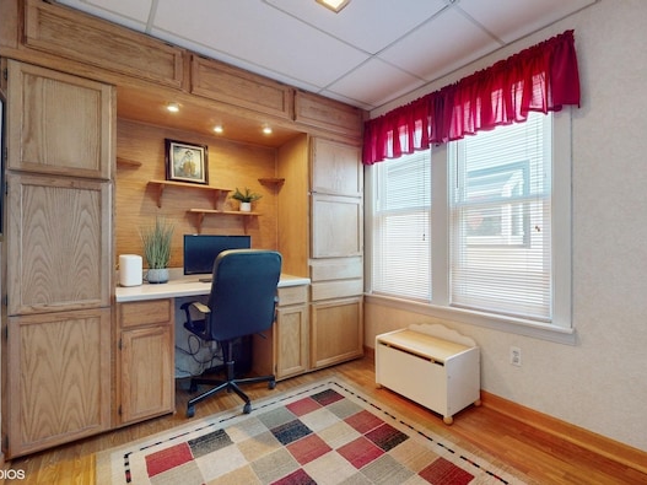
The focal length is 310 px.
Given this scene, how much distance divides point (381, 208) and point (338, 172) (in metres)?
0.56

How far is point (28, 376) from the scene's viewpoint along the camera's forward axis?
65.1 inches

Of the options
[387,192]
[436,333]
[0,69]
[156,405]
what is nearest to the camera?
[0,69]

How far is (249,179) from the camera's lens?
3126 mm

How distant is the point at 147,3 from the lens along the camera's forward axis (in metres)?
1.73

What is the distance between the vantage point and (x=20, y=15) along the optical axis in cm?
164

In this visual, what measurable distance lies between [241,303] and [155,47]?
180 cm

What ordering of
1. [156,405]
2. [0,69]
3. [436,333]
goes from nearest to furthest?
1. [0,69]
2. [156,405]
3. [436,333]

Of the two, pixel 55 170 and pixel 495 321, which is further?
pixel 495 321

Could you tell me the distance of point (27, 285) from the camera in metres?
1.67

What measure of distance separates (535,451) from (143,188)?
326cm

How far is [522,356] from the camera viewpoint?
6.94 feet

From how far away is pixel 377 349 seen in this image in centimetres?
256

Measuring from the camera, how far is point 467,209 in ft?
8.00

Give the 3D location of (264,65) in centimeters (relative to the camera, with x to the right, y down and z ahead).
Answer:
(-45, -135, 238)

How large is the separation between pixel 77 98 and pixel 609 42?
119 inches

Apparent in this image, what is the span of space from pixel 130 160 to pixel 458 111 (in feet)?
8.38

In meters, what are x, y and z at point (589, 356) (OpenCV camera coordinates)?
(1.53, 0.66, 1.84)

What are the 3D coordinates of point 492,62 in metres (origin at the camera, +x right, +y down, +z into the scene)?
(1.20, -1.29, 2.26)

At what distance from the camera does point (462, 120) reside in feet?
7.72

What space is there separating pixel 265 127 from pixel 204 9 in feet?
3.16

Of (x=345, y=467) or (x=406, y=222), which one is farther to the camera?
(x=406, y=222)

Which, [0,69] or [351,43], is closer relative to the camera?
[0,69]
